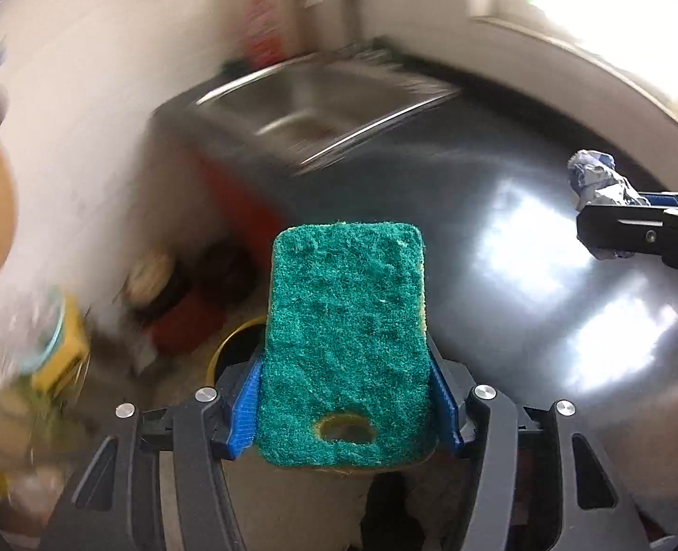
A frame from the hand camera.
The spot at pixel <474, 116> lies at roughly 410 mm from the camera.
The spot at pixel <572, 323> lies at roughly 202 mm from the camera.
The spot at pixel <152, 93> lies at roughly 603 mm from the camera.
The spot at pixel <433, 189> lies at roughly 307 mm from the camera.
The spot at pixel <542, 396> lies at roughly 175 mm from the camera.
